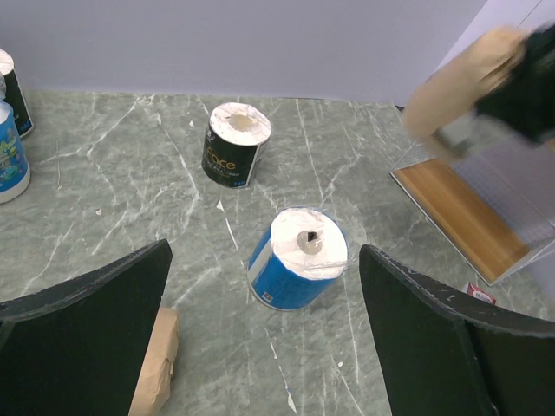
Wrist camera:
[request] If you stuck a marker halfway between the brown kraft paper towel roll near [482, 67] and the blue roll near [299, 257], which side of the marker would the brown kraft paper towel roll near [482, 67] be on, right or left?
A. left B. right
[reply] B
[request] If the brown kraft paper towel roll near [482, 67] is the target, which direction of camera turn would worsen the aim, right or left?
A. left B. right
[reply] A
